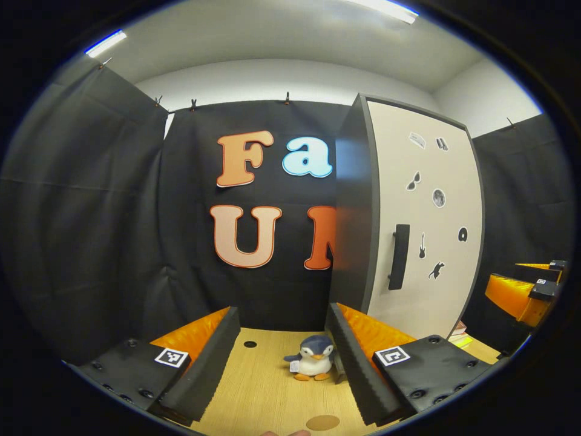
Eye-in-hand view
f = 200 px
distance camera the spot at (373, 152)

Roughly 0.370 meters from the viewpoint.

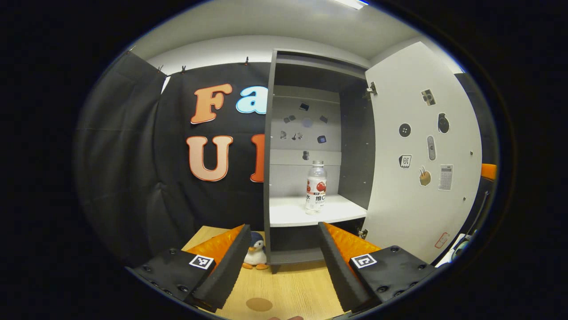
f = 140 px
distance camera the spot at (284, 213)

Roughly 0.460 meters from the viewpoint.

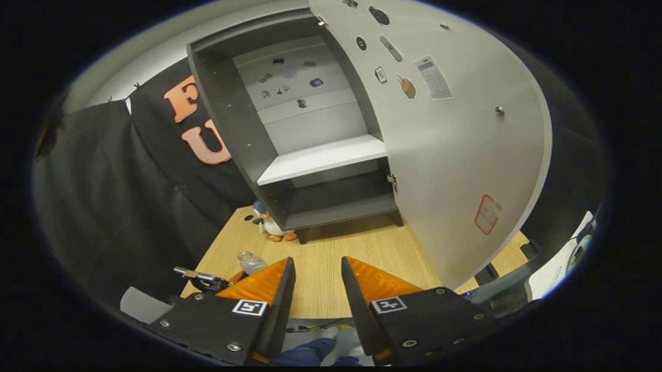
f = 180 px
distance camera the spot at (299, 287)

Roughly 0.484 meters from the viewpoint.

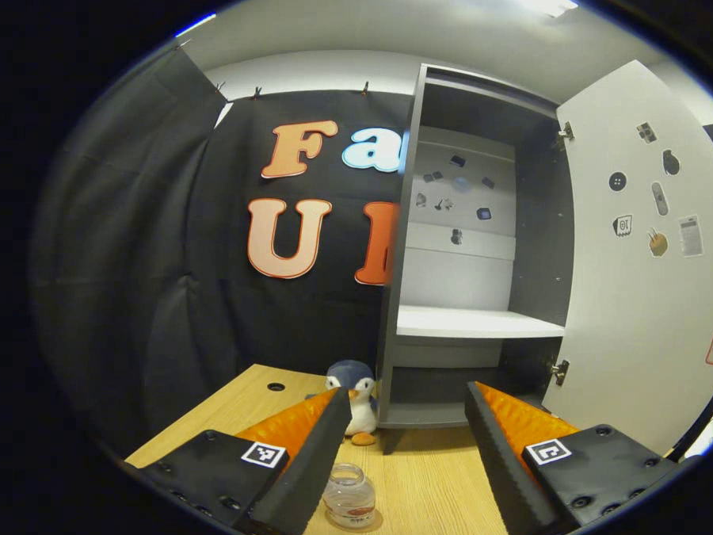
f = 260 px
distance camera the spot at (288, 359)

Roughly 0.917 meters from the viewpoint.

